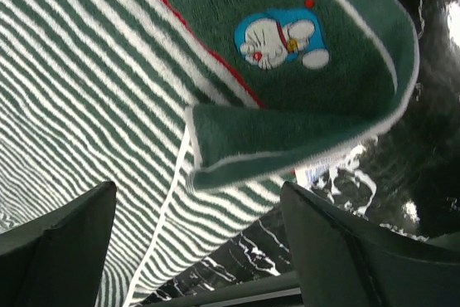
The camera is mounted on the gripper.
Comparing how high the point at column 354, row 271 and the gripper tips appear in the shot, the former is lower.
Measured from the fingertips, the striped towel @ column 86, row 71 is 158 millimeters away.
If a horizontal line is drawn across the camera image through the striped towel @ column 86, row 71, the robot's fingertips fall below it.
